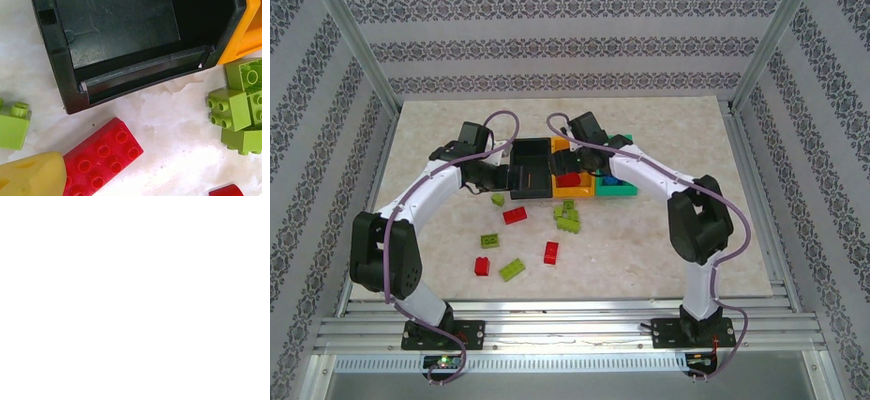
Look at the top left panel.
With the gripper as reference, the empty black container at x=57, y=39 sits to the left.
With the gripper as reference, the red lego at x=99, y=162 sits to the left.
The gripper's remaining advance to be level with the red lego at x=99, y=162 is 7 cm.
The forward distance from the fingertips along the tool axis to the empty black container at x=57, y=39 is 4 cm.
